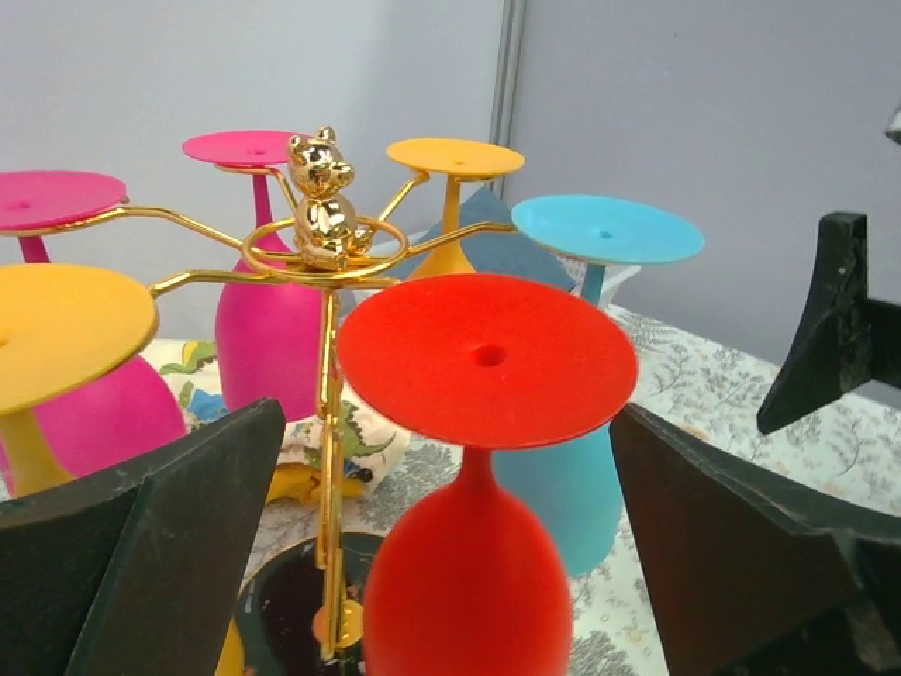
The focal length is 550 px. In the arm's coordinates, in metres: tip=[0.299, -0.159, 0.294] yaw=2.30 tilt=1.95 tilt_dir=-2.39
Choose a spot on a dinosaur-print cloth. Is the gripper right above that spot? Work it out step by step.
Dinosaur-print cloth: at (376, 444)
Going straight down, the gripper lands at: (439, 414)
Offset right in the image ≈ -0.045 m
Offset up in the image ≈ 0.250 m (measured parallel to the ground, though from here the point appears below the landing spot)
Image right, in the arm's axes = (cos(yaw), sin(yaw)) = (cos(2.30), sin(2.30)) = (-0.666, 0.746)
Image up, in the arm's axes = (-sin(yaw), cos(yaw)) = (-0.746, -0.666)
Move = offset right · image right + offset up · image up = -0.045 · (-0.666, 0.746) + 0.250 · (-0.746, -0.666) = (-0.157, -0.200) m
Target = tip + move = (0.299, -0.159) + (-0.157, -0.200) = (0.142, -0.359) m
Length of the move = √((-0.157)² + (-0.200)²) = 0.254 m
Lined up (within 0.02 m)? 0.254 ≥ 0.02, so no
